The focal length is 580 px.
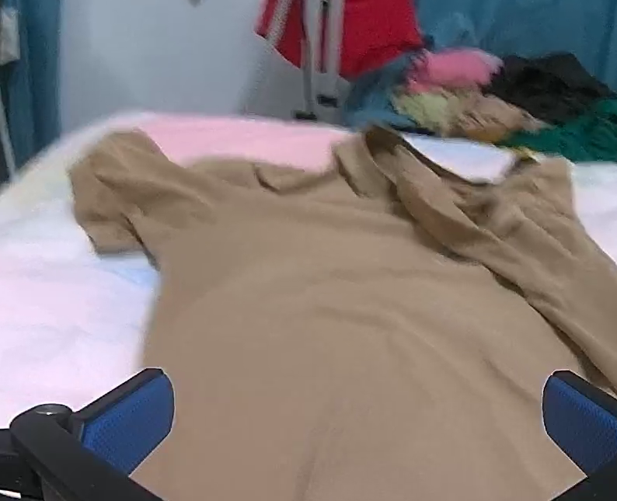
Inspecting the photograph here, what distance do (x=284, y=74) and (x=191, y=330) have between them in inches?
59.16

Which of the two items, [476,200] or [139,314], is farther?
[476,200]

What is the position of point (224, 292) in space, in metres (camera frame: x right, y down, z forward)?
(-0.059, 0.029, 0.398)

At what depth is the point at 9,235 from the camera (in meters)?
0.467

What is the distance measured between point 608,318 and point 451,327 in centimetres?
11.9

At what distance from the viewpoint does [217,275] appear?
41.7cm

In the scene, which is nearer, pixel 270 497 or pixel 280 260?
pixel 270 497

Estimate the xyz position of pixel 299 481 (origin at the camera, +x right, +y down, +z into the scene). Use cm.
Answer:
(-0.6, 11.3, 26.6)

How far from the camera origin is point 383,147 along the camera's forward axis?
58.0 cm

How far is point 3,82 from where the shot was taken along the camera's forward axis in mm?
1672

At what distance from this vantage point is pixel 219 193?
0.504 meters

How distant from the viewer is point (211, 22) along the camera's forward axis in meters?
1.700

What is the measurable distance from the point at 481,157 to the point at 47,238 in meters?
0.536

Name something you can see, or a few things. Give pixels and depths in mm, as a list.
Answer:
- tan shirt (355, 317): 382 mm

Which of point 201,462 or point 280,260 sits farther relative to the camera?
point 280,260

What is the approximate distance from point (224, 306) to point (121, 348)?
2.98 inches

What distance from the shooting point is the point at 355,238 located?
48.6 cm

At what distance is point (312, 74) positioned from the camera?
47.13 inches
